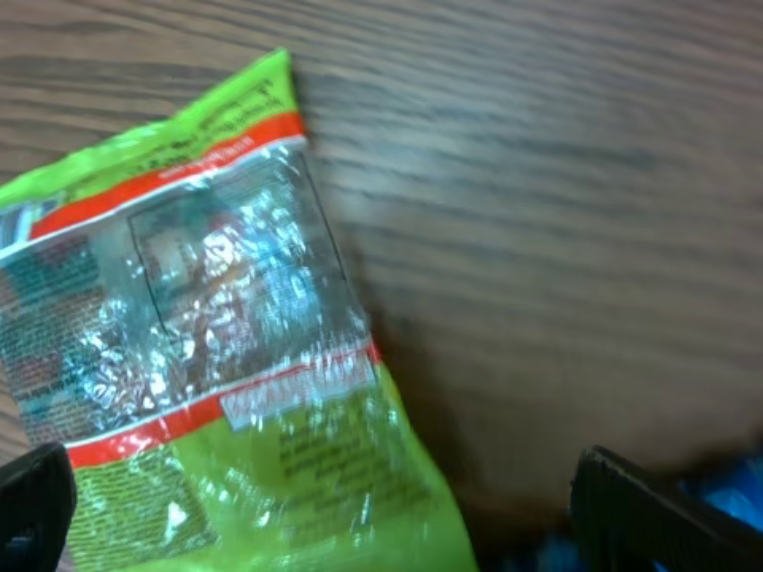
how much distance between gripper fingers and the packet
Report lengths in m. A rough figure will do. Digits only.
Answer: 0.09
